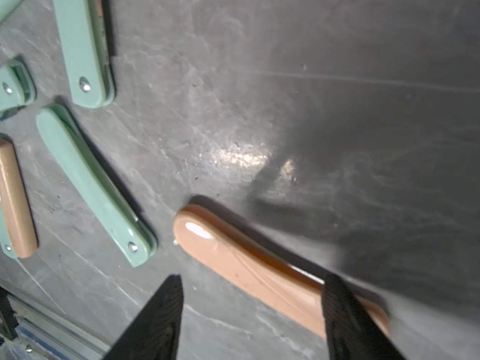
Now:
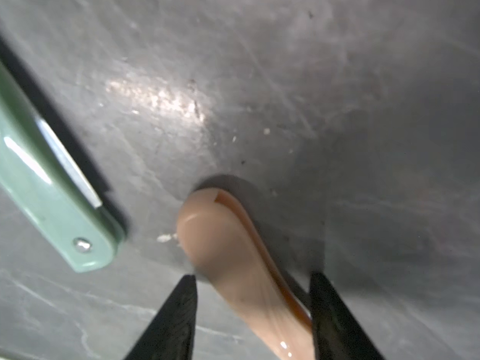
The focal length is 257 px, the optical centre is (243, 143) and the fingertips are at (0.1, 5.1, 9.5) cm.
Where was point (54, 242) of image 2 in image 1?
[119, 246]
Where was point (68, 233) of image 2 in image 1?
[124, 239]
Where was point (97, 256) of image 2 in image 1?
[140, 254]
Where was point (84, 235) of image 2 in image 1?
[132, 240]
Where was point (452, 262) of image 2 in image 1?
[368, 236]
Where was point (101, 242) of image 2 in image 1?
[140, 244]
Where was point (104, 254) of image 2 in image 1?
[143, 253]
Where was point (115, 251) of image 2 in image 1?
[150, 251]
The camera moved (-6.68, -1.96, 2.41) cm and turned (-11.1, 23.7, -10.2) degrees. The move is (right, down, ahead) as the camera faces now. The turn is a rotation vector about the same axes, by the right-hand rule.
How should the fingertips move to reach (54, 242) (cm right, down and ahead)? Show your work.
In image 1: (119, 246)
Lens distortion: small
Without the rotation = (119, 246) rotated by (11.1, -23.7, 10.2) degrees = (-62, 177)
Shift in x = -62 − 54 = -116 px
Pixels from centre = -62 − 243 = -305 px
Depth = (focal length × move right − pixels from centre × move ahead) / shift = (257 × (-6.68) − (-305) × 2.41) / (-116) = (-1716.76 − (-735.05)) / (-116) = -981.71 / (-116) = 8.5 cm
Right of the camera ≈ -6.3 cm
Down from the camera ≈ 3.1 cm
Offset = (right, down, depth) − fingertips = (-6.3, 3.1, 8.5) − (0.1, 5.1, 9.5) = (-6.4, -2.0, -1.0) cm
Would the fingertips close on that exact spot? no
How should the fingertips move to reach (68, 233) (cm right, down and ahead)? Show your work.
In image 1: (124, 239)
Lens distortion: small
Without the rotation = (124, 239) rotated by (11.1, -23.7, 10.2) degrees = (-52, 169)
Shift in x = -52 − 68 = -120 px
Pixels from centre = -52 − 243 = -295 px
Depth = (focal length × move right − pixels from centre × move ahead) / shift = (257 × (-6.68) − (-295) × 2.41) / (-120) = (-1716.76 − (-710.95)) / (-120) = -1005.81 / (-120) = 8.4 cm
Right of the camera ≈ -5.8 cm
Down from the camera ≈ 2.8 cm
Offset = (right, down, depth) − fingertips = (-5.8, 2.8, 8.4) − (0.1, 5.1, 9.5) = (-5.9, -2.3, -1.1) cm
Would the fingertips close on that exact spot? no
